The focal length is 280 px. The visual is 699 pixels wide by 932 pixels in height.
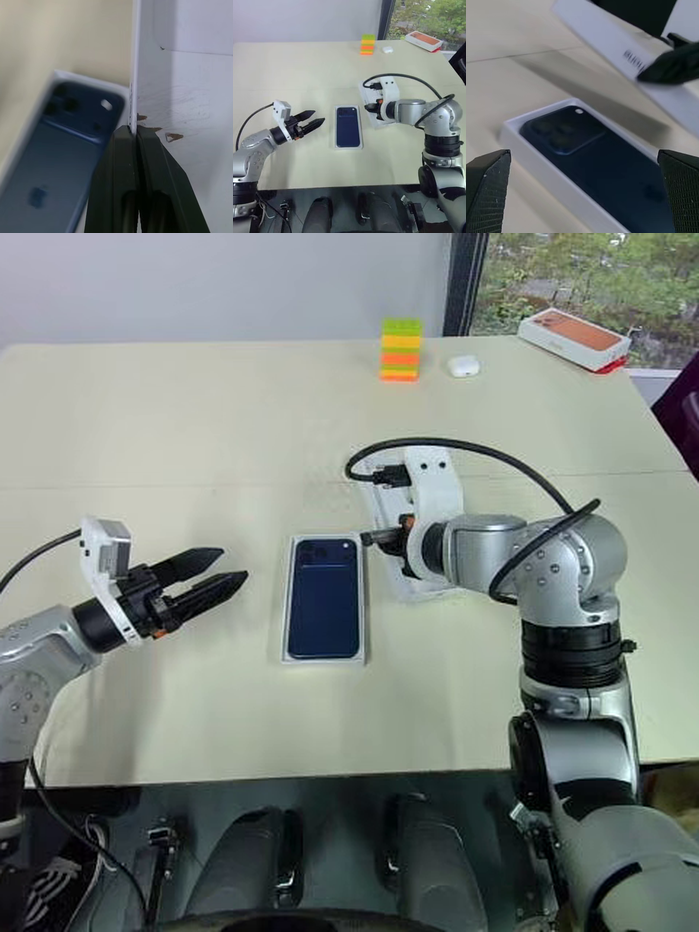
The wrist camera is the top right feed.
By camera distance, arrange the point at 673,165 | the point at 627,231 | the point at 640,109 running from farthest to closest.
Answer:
1. the point at 640,109
2. the point at 627,231
3. the point at 673,165

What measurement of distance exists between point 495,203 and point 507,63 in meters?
0.242

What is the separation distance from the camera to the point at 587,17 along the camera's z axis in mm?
249

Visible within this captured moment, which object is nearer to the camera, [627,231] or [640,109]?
[627,231]

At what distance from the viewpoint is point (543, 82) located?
296 mm

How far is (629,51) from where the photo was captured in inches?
9.70

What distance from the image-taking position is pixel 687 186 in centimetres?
8.3

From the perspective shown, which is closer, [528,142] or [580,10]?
[528,142]

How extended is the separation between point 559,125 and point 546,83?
9.7 cm

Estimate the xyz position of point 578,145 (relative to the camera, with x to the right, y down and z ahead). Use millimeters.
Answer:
(-3, 21, 200)

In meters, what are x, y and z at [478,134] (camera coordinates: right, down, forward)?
(-0.075, 0.013, 0.195)

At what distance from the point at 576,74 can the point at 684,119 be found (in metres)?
0.142

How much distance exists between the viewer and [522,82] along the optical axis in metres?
0.279

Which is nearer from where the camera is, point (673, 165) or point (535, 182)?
point (673, 165)

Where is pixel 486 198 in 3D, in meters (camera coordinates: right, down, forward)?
(-0.026, 0.022, 0.071)

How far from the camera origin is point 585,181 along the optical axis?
0.173 metres

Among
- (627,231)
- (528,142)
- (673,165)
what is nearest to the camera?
(673,165)

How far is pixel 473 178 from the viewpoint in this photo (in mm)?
71

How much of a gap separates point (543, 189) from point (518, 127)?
0.050 metres

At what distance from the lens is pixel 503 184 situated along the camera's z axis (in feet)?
0.303

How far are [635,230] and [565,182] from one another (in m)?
0.049

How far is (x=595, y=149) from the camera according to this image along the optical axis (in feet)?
0.672

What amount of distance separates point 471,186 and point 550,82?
24.0 centimetres
